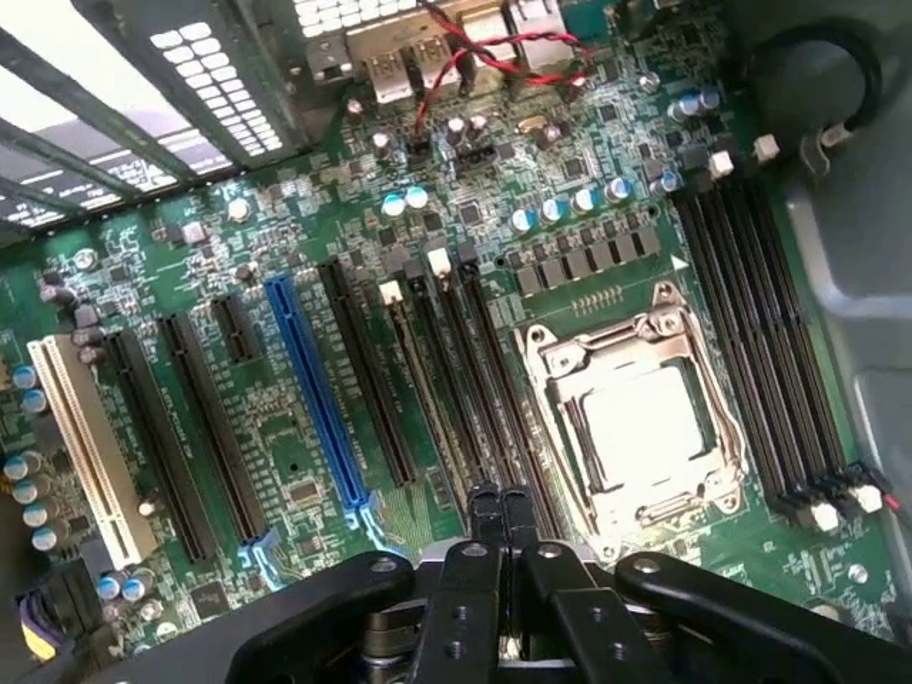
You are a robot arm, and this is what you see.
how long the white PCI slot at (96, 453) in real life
8.5cm end to end.
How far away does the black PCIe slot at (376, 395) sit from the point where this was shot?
Roughly 20.9cm from the viewpoint.
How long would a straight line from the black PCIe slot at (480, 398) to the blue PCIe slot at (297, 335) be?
About 7.4cm apart.
